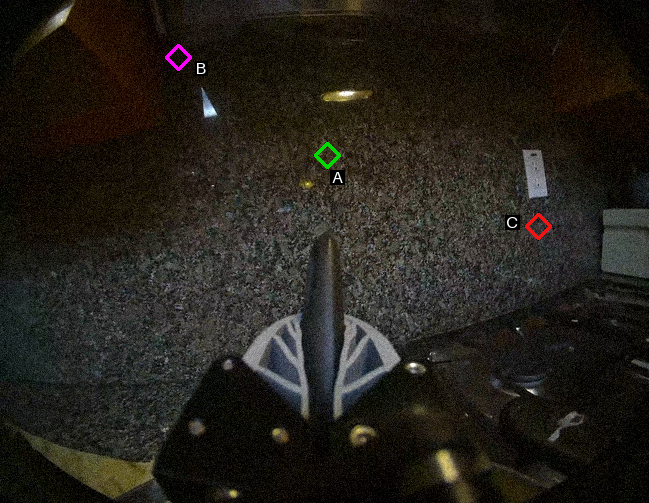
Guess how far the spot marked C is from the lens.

roughly 509 mm

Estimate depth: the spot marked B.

roughly 377 mm

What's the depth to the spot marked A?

roughly 430 mm

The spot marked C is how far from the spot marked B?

roughly 832 mm

